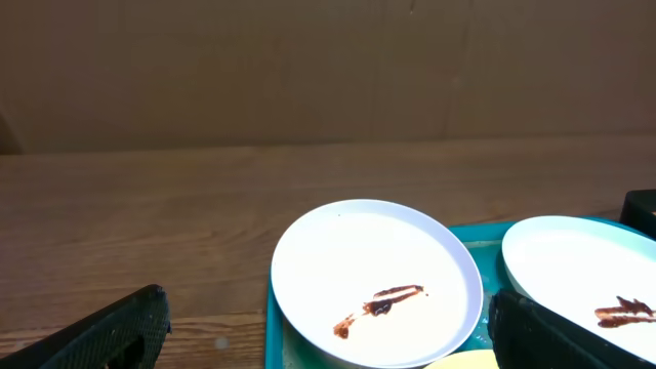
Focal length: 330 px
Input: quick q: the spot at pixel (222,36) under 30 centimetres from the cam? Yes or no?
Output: no
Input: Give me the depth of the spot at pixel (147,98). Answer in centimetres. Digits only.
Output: 55.1
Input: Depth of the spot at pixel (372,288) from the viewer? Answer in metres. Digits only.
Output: 0.304
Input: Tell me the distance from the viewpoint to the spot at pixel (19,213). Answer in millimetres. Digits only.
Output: 418
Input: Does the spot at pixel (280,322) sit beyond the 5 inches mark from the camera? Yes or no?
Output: yes
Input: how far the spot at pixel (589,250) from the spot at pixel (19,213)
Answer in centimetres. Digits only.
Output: 67.8
